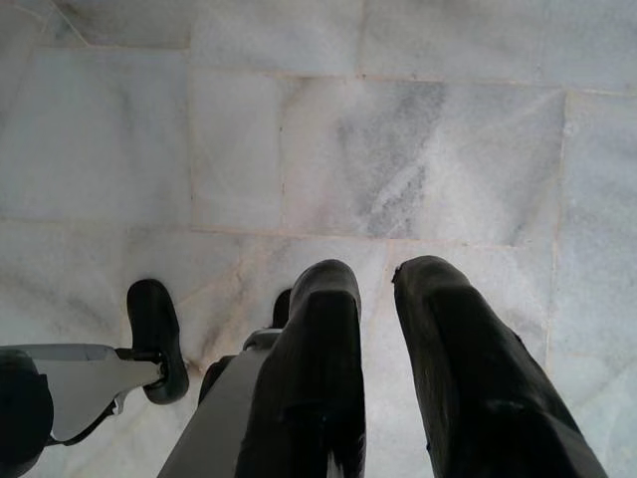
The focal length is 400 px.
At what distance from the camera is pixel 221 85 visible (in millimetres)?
642

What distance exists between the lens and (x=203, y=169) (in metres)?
0.647

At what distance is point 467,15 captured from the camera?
0.629m

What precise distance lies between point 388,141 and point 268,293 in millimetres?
311

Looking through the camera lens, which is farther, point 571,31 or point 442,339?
point 571,31

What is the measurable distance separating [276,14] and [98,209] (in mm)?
425

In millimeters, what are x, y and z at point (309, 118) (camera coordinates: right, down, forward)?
(-16, -186, 642)

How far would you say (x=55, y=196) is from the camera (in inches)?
25.63

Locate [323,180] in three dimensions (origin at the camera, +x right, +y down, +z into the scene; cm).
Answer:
(0.8, -8.7, 64.8)

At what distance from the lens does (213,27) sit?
25.29 inches

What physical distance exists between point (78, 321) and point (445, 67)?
72.6cm

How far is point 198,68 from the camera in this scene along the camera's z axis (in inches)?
25.34

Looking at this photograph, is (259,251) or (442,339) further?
(259,251)

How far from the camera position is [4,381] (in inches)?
12.41

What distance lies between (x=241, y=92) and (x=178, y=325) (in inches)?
15.37

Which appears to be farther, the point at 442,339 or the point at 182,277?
the point at 182,277

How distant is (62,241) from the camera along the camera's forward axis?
658mm

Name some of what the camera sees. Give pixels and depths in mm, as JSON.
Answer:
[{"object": "pale marble floor tiles", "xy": [398, 130], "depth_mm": 641}]
